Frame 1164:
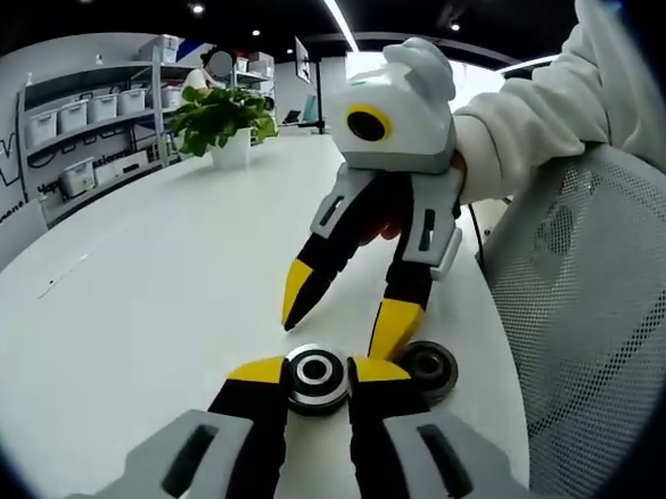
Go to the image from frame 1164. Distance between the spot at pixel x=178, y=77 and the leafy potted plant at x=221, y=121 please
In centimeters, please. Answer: About 282.9 cm.
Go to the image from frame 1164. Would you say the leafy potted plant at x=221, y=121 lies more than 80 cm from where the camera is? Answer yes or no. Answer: No.
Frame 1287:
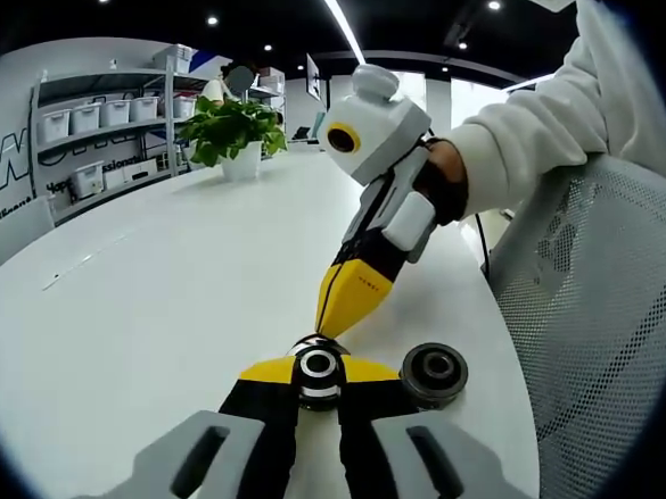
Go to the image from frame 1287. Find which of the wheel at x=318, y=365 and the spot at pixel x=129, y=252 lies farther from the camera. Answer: The spot at pixel x=129, y=252, it's more distant.
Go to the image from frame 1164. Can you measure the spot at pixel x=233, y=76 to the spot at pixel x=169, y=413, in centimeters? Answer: approx 383.0 cm
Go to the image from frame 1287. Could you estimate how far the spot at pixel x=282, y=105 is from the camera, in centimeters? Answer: The depth is 426.2 cm.
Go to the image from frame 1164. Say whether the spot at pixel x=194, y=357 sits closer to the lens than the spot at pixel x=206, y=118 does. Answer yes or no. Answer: Yes.
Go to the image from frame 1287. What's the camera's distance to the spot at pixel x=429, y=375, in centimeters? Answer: 11.3 cm.
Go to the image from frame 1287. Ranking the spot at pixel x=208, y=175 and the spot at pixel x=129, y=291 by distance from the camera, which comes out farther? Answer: That's the spot at pixel x=208, y=175.
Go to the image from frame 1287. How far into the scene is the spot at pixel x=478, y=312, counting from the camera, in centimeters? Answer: 18.5 cm, roughly.
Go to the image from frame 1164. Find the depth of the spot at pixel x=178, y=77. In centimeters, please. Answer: 199.9 cm.
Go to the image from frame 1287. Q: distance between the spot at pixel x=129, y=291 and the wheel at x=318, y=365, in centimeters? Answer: 23.1 cm
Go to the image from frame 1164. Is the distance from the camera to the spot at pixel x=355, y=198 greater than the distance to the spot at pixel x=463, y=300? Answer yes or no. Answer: No.
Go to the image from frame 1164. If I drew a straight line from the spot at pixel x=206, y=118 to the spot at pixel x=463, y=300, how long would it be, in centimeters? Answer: Approximately 76.6 cm.
